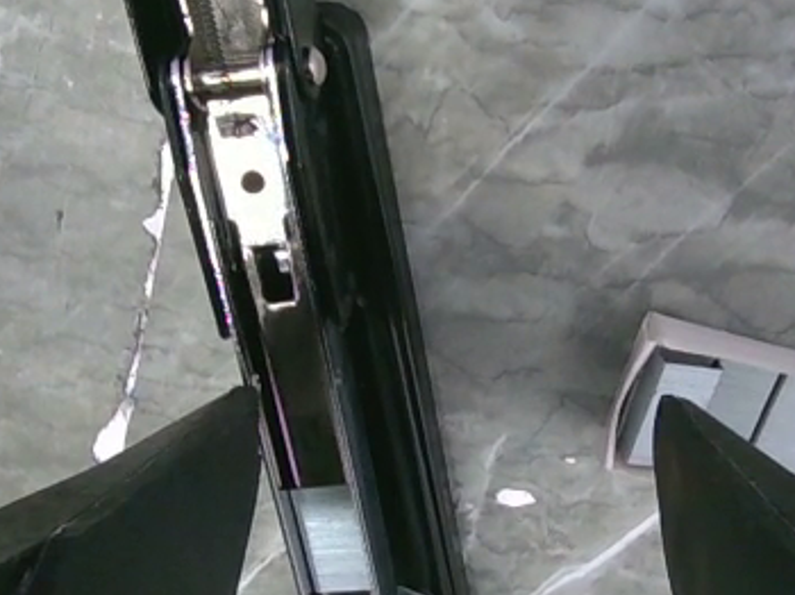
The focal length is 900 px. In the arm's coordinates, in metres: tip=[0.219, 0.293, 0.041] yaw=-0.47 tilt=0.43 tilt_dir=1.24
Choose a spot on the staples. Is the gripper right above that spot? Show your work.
Staples: at (325, 548)
Going straight down, the gripper lands at: (471, 332)
Gap right in the image: about -0.025 m
Gap up in the image: about -0.032 m
Image right, in the arm's axes = (cos(yaw), sin(yaw)) = (cos(-0.47), sin(-0.47)) = (0.892, -0.453)
Image up, in the arm's axes = (-sin(yaw), cos(yaw)) = (0.453, 0.892)
Move = gap right * image right + gap up * image up = -0.025 * (0.892, -0.453) + (-0.032) * (0.453, 0.892) = (-0.037, -0.017) m
Target = tip + move = (0.219, 0.293) + (-0.037, -0.017) = (0.182, 0.276) m
Distance to move = sqrt((-0.037)^2 + (-0.017)^2) = 0.041 m
Lined up (within 0.02 m)? 0.041 >= 0.02, so no
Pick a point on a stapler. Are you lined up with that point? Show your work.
Stapler: at (380, 355)
Going straight down, the gripper lands at: (471, 332)
Gap right in the image: about -0.015 m
Gap up in the image: about 0.001 m
Image right, in the arm's axes = (cos(yaw), sin(yaw)) = (cos(-0.47), sin(-0.47)) = (0.892, -0.453)
Image up, in the arm's axes = (-sin(yaw), cos(yaw)) = (0.453, 0.892)
Move = gap right * image right + gap up * image up = -0.015 * (0.892, -0.453) + 0.001 * (0.453, 0.892) = (-0.013, 0.008) m
Target = tip + move = (0.219, 0.293) + (-0.013, 0.008) = (0.206, 0.301) m
Distance to move = sqrt((-0.013)^2 + 0.008^2) = 0.015 m
Lined up (within 0.02 m)? 0.015 < 0.02, so yes
